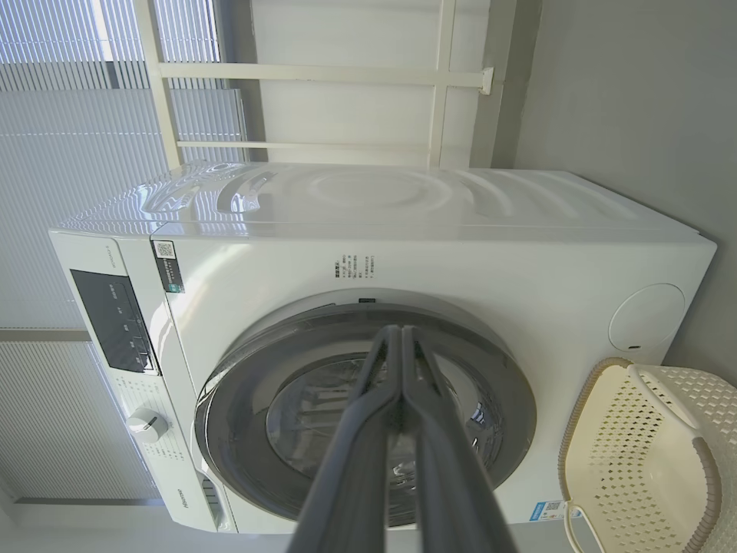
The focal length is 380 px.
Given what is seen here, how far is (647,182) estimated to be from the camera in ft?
1.721

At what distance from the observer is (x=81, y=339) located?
1525mm

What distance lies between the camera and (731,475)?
0.291 meters

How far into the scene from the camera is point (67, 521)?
200.6 cm

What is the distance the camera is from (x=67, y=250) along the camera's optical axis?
17.08 inches

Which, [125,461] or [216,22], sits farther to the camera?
[125,461]

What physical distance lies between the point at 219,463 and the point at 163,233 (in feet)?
1.007

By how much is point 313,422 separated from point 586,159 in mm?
668

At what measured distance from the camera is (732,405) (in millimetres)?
348

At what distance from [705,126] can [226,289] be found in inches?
23.87

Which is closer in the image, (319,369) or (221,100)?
(319,369)

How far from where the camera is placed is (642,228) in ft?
1.368

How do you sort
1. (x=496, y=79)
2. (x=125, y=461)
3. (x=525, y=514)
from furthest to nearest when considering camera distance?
(x=125, y=461) → (x=496, y=79) → (x=525, y=514)

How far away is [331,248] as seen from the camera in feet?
1.306

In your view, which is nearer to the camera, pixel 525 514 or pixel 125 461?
pixel 525 514

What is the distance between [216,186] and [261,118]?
63.1cm

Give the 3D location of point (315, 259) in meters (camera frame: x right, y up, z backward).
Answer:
(-0.056, 0.017, -0.404)

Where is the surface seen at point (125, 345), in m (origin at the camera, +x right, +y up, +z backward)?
(-0.309, -0.088, -0.491)

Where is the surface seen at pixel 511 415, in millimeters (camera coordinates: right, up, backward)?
(181, -176, -465)

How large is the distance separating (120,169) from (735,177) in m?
1.498

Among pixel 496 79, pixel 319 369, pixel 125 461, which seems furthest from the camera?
pixel 125 461

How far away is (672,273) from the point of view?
40.4 centimetres

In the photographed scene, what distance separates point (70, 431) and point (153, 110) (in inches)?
62.35
